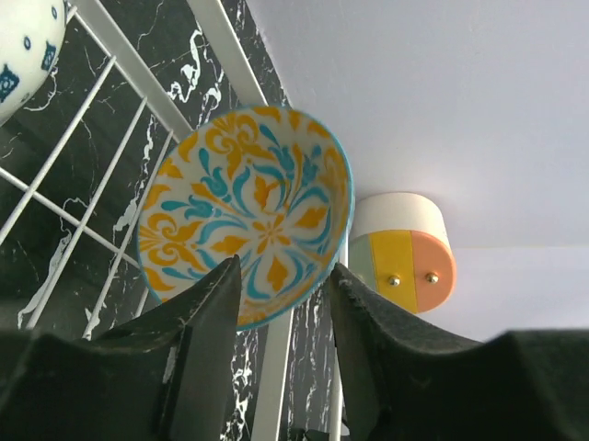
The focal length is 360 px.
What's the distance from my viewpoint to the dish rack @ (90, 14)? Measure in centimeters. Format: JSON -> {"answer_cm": 16.4}
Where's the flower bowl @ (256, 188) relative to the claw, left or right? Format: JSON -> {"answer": "left"}
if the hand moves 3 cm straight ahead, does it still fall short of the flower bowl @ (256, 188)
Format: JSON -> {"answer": true}
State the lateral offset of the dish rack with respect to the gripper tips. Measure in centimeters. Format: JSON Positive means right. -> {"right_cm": -8.9}
